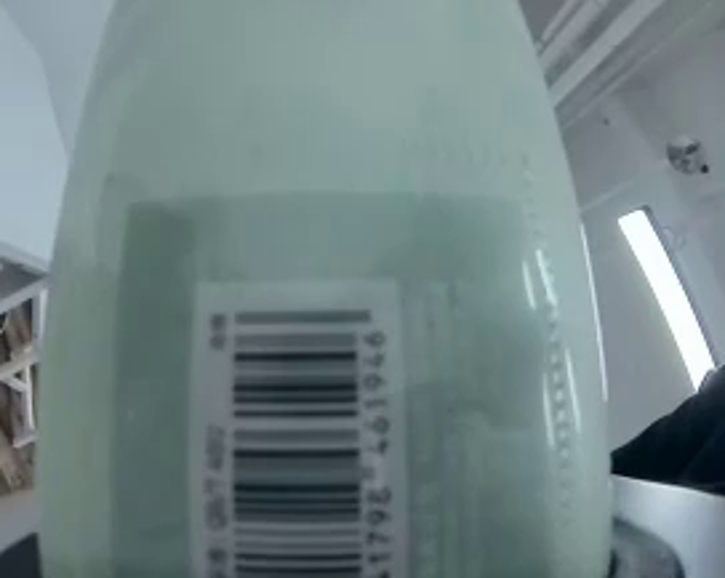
(1) Estimate how far from the lens point <654, 328> is. No need to be exact.
Solution: Close to 8ft.
(2) How far does the camera sit from point <622, 326>? No need to be exact.
Solution: About 8ft from the camera.
(3) Which is further off, point <649, 233> or point <633, 363>?
Solution: I'd go with point <633, 363>.
(4) Point <699, 291> closer than point <657, 382>? (Y/N)
Solution: Y.
(5) Can you measure point <649, 233> to point <73, 19>? No need to be exact.
Solution: Somewhere around 8ft.
